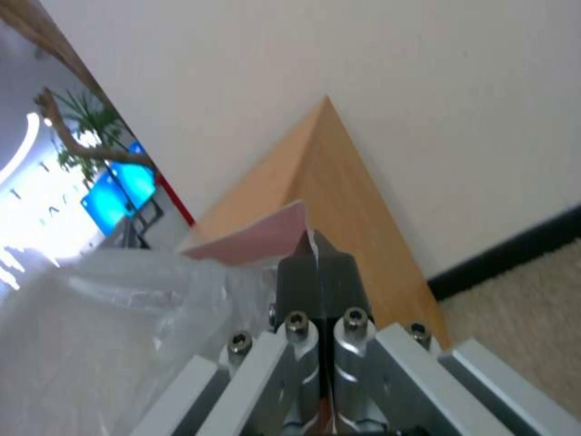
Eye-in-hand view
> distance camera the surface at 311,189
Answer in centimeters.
34.1 cm.
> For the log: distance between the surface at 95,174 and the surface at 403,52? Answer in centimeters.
Around 652.7 cm, point to point.
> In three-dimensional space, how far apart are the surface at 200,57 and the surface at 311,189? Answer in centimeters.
Around 40.1 cm.
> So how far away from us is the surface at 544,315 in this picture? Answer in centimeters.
I'd estimate 51.7 cm.
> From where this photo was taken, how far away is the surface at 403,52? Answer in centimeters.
Maybe 52.9 cm.
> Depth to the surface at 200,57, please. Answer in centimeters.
Approximately 60.1 cm.
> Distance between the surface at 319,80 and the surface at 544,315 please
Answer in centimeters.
approx 51.6 cm
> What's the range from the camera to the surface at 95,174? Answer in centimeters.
Close to 568.1 cm.
